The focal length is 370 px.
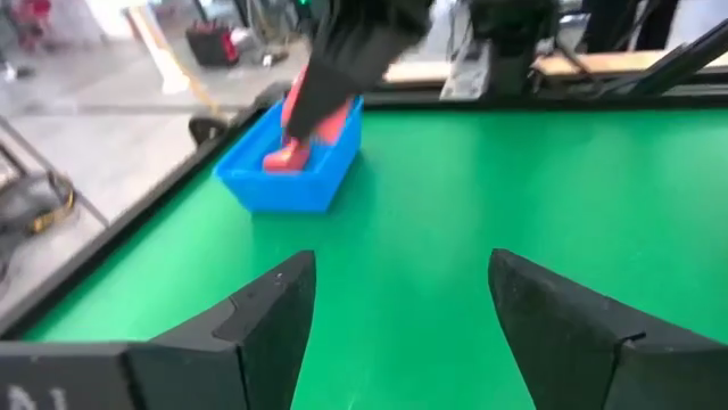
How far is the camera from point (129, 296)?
32.2 cm

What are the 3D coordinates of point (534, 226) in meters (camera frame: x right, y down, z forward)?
(0.134, 0.014, 0.294)

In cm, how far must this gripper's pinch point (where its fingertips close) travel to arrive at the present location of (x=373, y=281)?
17.8

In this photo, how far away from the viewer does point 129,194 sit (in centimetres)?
207.5

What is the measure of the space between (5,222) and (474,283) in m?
2.836

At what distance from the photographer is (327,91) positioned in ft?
0.581

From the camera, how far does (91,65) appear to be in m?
4.666

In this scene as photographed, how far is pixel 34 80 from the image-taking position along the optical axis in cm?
458.6

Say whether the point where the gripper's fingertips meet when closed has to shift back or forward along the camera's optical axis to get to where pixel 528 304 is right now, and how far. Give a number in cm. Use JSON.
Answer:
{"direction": "back", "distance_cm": 2.6}

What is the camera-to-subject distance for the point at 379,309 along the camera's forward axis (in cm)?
26.3

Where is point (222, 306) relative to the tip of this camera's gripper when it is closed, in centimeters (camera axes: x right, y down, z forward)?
(-3.8, 0.0, -3.9)

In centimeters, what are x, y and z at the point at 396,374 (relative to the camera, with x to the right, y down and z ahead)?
(1.8, 10.2, 22.6)

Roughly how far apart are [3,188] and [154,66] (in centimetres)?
247.5

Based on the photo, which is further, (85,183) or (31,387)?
(85,183)

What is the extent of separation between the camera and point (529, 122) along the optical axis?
41.0 cm

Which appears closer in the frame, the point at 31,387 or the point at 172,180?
the point at 31,387

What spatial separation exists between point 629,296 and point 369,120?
347 millimetres

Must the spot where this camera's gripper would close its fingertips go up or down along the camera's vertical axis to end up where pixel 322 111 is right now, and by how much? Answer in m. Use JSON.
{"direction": "up", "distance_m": 0.067}

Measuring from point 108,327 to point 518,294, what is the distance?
0.335 meters

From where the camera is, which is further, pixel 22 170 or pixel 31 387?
pixel 22 170

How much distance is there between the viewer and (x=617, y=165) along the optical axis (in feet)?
1.080

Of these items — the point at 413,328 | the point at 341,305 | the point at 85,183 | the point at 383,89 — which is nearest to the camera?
the point at 413,328

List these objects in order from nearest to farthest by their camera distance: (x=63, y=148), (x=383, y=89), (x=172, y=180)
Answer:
(x=172, y=180)
(x=383, y=89)
(x=63, y=148)

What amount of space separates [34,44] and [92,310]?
6.428 metres

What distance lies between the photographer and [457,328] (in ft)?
0.789

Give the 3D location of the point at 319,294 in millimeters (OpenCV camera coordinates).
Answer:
(-37, 66, 284)

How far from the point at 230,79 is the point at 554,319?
3.657 m
